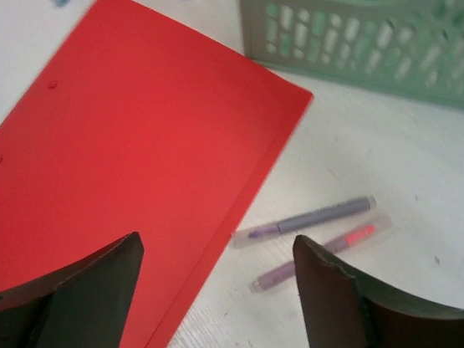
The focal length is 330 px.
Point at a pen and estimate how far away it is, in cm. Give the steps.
Pixel: (358, 205)
Opposite edges: (232, 240), (374, 201)
Apparent size = √((374 - 232)² + (240 - 201)²) = 147 px
Actual size ≈ 12.2 cm
Distance = focal length × actual size / apparent size = 330 × 12.2 / 147 = 27.4 cm
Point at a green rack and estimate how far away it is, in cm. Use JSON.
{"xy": [430, 50], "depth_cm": 23.1}
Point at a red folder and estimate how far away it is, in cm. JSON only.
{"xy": [150, 131], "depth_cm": 29.7}
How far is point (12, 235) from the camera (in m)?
0.285
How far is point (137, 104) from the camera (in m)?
0.302
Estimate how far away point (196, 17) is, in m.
0.331
